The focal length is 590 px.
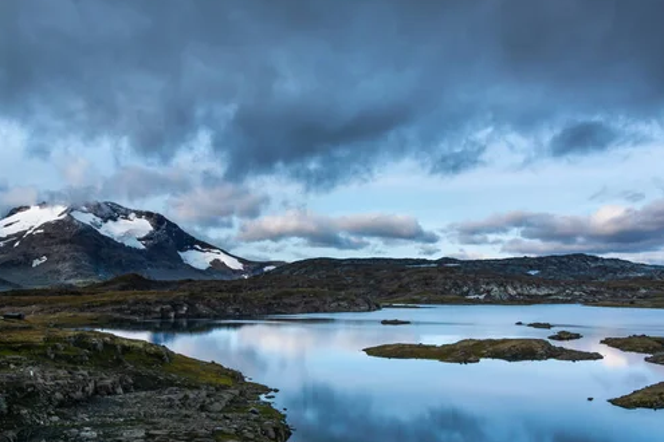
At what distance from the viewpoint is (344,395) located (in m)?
73.1

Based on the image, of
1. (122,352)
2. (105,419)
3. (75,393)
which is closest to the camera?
(105,419)

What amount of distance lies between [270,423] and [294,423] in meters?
8.40

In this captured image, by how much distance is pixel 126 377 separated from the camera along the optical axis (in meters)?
64.9

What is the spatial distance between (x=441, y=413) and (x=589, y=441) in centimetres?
1589

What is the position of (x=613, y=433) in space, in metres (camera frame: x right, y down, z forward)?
(26.23, 19.82, 54.29)

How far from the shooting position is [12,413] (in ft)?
132

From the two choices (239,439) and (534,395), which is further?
(534,395)

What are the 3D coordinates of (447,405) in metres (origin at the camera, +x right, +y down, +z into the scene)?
(13.18, 21.10, 66.77)

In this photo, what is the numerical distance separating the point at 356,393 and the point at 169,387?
23359 millimetres

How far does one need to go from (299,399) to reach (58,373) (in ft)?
90.7

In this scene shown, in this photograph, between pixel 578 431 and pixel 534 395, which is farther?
pixel 534 395

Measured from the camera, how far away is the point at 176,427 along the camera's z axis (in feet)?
135

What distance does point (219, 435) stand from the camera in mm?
39852

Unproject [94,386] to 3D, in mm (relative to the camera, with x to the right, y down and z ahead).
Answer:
(-22918, 16015, 56562)

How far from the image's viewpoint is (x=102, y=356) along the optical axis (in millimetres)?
73154

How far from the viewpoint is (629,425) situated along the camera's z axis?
57.5 meters

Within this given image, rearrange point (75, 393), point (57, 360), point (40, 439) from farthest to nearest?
point (57, 360), point (75, 393), point (40, 439)

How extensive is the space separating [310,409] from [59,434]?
3243cm

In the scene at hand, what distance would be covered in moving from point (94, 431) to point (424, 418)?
1359 inches

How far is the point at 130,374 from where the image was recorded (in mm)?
67923

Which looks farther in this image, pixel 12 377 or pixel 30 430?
pixel 12 377

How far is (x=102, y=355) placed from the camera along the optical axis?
7353cm
